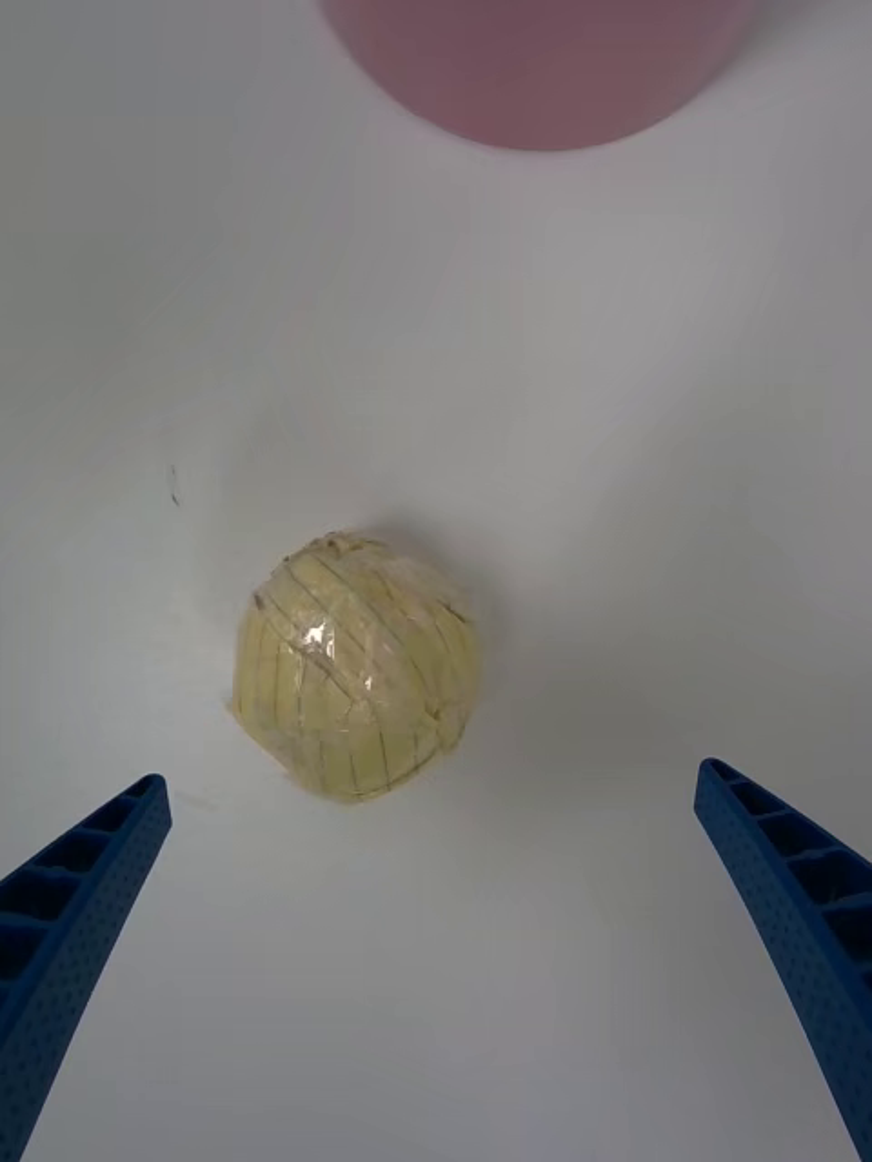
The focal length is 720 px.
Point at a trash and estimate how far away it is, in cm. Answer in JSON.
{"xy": [356, 667], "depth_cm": 16.6}
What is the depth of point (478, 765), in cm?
22.6
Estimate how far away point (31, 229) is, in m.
0.223
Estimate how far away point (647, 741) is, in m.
0.226
